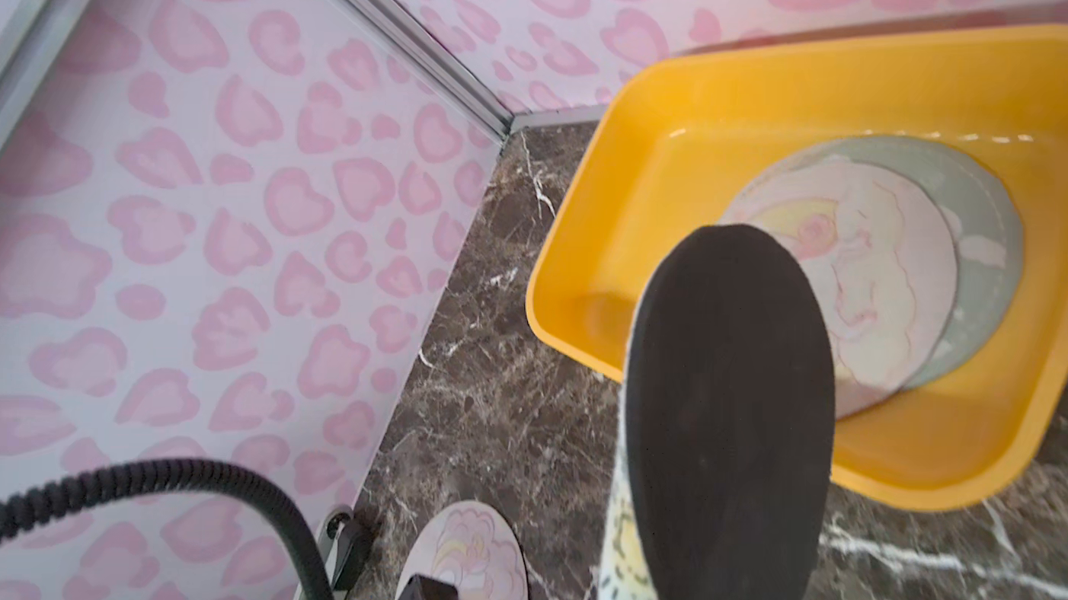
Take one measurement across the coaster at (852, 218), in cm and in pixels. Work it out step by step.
Physical size ≈ 17.5 cm
Edge pixels: (795, 155), (920, 367)
Apparent size = sqrt((920 - 795)^2 + (367 - 155)^2) = 246 px
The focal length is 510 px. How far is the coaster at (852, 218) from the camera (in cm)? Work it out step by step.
Distance from the camera = focal length * physical size / apparent size = 510 * 17.5 / 246 = 36.3 cm
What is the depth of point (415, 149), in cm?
67.4
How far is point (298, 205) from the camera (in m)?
0.587
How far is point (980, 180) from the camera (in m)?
0.320
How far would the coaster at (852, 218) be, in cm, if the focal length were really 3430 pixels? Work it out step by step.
Distance from the camera = focal length * physical size / apparent size = 3430 * 17.5 / 246 = 244.0 cm
